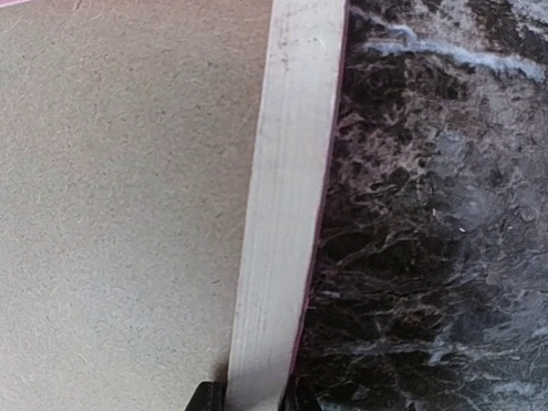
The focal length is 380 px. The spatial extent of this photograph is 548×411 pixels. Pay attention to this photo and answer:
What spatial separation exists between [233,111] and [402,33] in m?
0.046

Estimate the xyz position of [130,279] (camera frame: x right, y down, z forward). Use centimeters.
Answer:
(-4.0, 2.1, 10.0)

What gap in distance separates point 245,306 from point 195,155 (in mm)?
40

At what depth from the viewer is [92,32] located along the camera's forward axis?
93 millimetres

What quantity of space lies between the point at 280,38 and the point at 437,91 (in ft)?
0.128

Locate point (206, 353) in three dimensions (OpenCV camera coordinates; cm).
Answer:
(-1.9, 4.2, 10.0)

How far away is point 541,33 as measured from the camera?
0.239 ft

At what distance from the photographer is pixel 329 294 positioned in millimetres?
96

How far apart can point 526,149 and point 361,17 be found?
2.04 inches

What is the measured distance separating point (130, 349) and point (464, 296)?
0.315ft

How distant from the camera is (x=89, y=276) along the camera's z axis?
102mm

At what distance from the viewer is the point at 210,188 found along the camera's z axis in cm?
9.4

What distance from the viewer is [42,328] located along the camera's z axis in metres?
0.109

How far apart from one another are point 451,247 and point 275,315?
0.047 metres

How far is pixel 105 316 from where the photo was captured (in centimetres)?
10.3

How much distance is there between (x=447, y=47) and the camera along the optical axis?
0.260 ft

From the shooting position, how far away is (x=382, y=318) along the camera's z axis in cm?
9.4

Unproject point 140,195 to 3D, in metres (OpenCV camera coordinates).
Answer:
(-0.036, -0.003, 0.097)

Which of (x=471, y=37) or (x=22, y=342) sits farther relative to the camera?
(x=22, y=342)

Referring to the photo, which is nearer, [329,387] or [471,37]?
[471,37]
